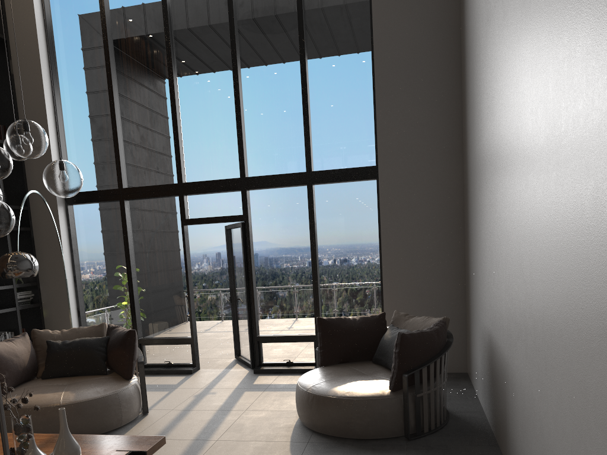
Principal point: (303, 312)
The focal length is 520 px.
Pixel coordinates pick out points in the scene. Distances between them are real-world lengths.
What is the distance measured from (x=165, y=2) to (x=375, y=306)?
4.62 metres

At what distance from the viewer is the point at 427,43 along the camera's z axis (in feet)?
19.0

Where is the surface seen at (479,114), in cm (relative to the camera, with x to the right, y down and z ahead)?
(152, -172, 450)

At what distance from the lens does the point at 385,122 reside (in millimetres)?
5988

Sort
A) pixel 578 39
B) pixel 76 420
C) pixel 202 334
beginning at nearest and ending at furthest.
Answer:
pixel 578 39, pixel 76 420, pixel 202 334

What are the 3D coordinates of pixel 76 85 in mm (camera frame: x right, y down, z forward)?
(-3044, -3040, 6966)

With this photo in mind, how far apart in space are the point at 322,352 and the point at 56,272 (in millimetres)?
4158

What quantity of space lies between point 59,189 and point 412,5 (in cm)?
456

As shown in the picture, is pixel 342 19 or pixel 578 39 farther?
pixel 342 19

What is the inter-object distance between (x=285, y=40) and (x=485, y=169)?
3.45m

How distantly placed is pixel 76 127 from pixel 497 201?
230 inches

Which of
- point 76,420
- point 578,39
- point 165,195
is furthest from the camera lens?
point 165,195

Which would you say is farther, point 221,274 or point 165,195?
point 221,274

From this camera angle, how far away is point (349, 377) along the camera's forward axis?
15.5 ft

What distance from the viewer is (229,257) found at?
751 centimetres

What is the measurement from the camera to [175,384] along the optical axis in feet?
21.1

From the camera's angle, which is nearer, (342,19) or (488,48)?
(488,48)

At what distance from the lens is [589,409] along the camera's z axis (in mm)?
1897

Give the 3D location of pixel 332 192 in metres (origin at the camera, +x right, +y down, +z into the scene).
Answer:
(0.37, -1.50, 6.48)

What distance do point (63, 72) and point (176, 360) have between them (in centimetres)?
416

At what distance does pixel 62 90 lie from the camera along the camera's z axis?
701cm

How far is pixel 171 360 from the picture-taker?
23.7ft

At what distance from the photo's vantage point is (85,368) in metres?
5.35
